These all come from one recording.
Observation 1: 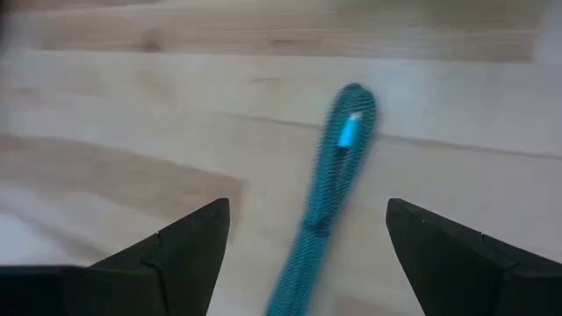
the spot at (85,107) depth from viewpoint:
29 centimeters.
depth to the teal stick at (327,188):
17 centimeters.
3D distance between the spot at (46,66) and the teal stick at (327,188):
36 centimeters.
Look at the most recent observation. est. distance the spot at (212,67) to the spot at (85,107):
16 centimeters.
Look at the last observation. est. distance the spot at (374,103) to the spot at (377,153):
3 centimeters.
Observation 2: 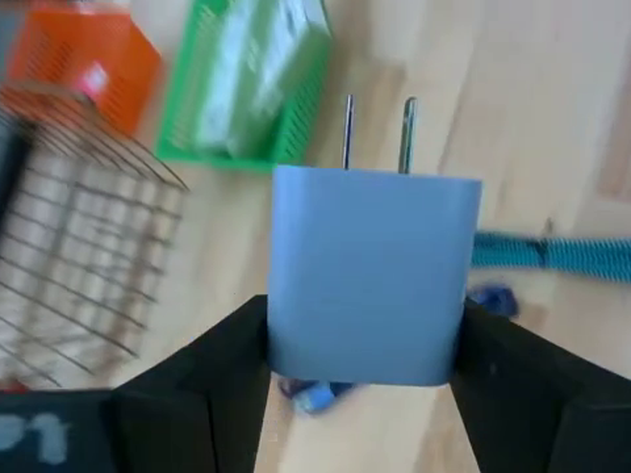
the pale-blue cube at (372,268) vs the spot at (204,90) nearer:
The pale-blue cube at (372,268).
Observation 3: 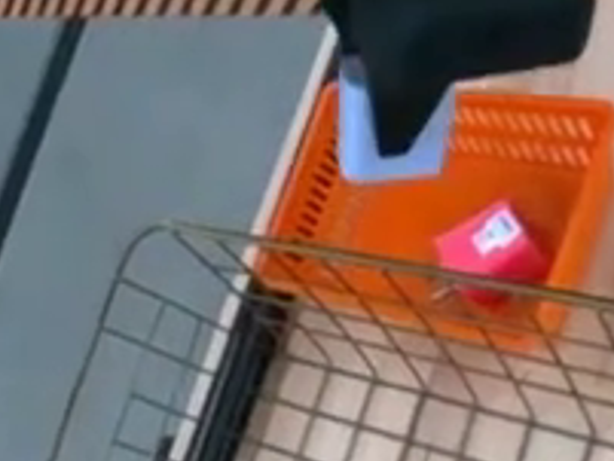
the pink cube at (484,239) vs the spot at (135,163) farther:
The spot at (135,163).
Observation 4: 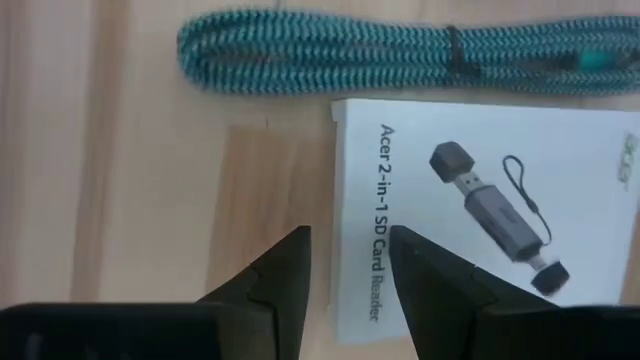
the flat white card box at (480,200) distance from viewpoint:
11 centimeters.
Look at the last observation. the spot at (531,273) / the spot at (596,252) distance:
3 centimeters.
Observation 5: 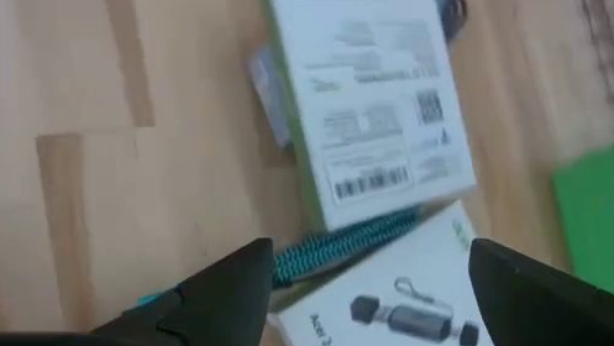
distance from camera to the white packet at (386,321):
18 centimeters.
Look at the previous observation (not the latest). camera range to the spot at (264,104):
11 centimeters.
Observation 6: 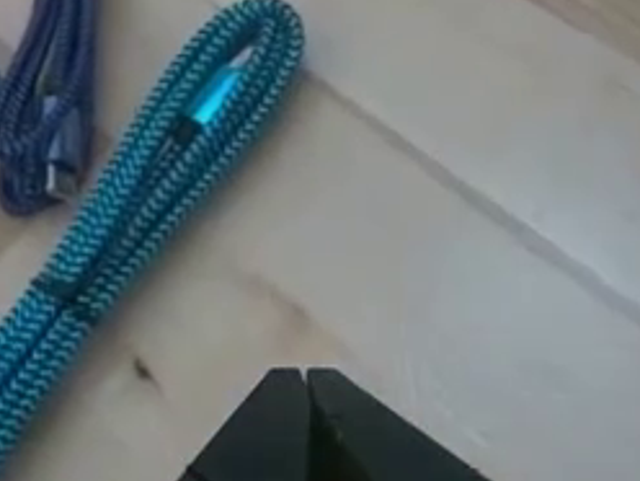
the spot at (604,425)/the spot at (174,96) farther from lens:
The spot at (174,96).
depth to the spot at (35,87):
20 centimeters.
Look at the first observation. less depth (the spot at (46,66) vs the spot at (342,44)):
The spot at (342,44).
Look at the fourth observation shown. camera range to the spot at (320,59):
10 centimeters.
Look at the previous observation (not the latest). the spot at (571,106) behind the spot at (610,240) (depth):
8 centimeters.
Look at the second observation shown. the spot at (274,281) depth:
9 centimeters.
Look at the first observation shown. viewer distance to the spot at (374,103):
17 centimeters.
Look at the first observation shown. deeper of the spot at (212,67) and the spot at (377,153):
The spot at (212,67).
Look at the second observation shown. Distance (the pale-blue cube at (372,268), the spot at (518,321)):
21 centimeters.
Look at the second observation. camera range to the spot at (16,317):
44 centimeters.
